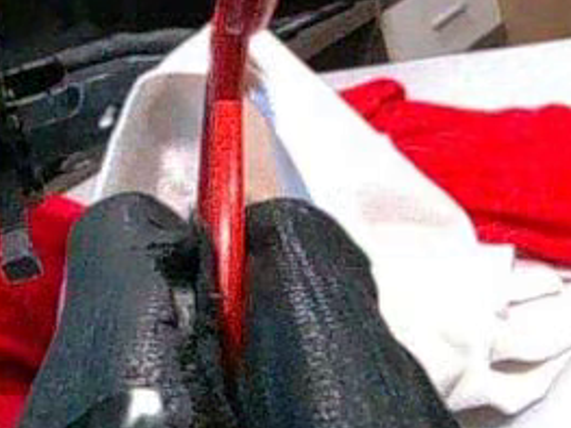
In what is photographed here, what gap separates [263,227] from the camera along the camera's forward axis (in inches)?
3.30

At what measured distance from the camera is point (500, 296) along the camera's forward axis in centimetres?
40.3

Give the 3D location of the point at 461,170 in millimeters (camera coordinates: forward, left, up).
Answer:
(507, -95, 24)

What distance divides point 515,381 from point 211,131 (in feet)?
1.032

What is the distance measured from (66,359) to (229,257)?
0.019 m

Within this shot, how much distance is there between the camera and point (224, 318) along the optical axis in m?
0.075

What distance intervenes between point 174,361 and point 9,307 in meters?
0.438

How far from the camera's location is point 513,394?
37.6cm

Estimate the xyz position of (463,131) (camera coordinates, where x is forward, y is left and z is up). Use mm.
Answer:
(583, -111, 53)

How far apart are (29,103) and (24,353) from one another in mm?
209

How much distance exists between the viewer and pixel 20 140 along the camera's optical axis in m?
0.291

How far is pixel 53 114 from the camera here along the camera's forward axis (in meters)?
0.296

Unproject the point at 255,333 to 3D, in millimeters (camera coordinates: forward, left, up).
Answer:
(73, 3, -10)

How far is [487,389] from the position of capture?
1.222 ft

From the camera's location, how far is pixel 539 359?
387mm

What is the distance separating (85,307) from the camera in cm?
7.3
